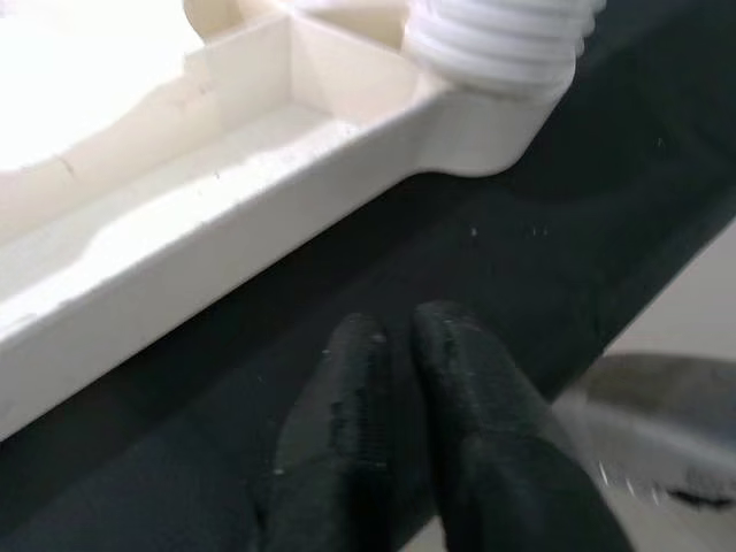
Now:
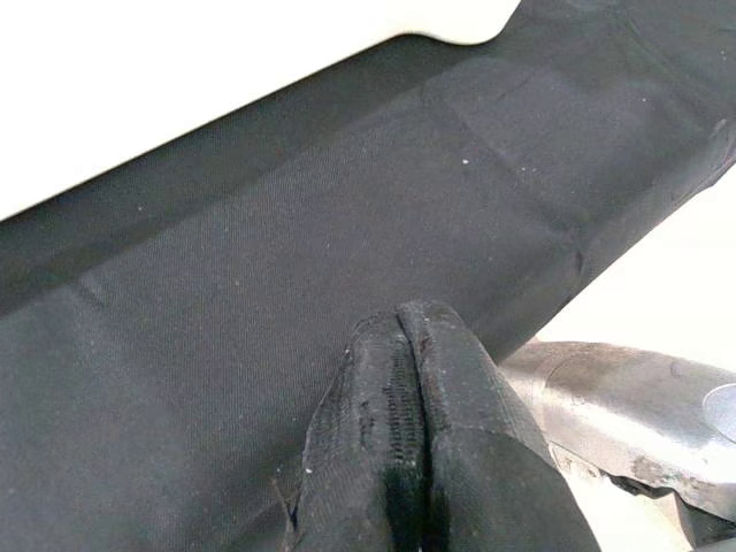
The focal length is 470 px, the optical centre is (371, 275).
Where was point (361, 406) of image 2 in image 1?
on the gripper
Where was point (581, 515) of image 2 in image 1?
on the gripper
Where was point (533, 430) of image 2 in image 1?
on the gripper
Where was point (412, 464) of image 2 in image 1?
on the gripper
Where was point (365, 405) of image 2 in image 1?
on the gripper
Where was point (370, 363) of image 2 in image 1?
on the gripper
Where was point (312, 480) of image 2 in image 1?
on the gripper
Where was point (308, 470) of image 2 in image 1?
on the gripper
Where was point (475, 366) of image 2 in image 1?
on the gripper
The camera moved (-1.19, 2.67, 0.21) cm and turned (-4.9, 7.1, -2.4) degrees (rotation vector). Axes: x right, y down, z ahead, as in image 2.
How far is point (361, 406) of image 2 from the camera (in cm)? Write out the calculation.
Same point in image 1: it moves with the camera, so can't triangulate
Estimated depth ~ 6.5 cm
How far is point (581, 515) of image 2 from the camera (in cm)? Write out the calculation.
Same point in image 1: it moves with the camera, so can't triangulate
Estimated depth ~ 5.6 cm
